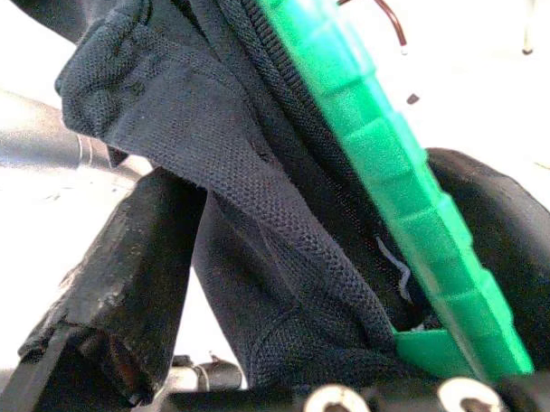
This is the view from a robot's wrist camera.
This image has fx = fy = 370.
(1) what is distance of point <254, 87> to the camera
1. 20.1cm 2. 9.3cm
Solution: 2
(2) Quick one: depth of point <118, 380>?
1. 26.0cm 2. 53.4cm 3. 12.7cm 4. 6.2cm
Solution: 4
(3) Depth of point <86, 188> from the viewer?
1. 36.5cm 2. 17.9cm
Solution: 1
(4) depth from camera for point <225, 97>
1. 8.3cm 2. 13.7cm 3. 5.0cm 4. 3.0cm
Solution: 1
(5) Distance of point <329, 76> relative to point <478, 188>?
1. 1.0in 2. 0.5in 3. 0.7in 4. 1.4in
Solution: 4
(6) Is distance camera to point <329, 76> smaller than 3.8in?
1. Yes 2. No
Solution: 1
